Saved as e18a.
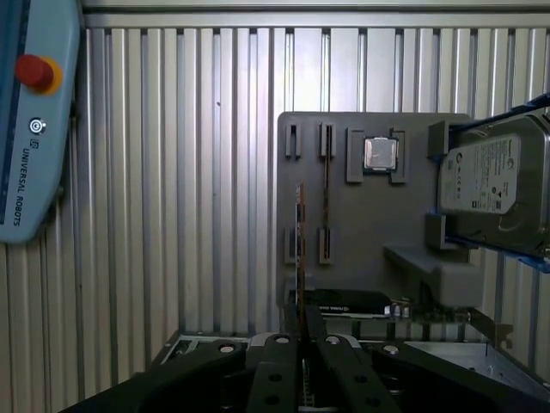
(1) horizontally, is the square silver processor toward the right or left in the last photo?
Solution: right
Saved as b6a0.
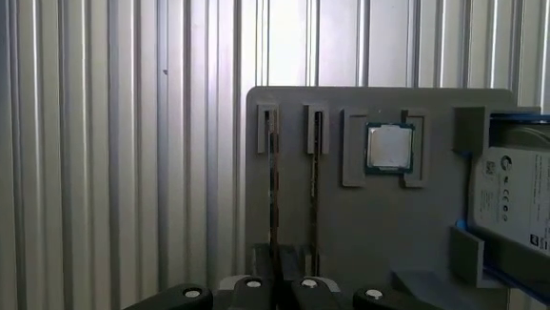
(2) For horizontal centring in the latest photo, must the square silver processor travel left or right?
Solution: left
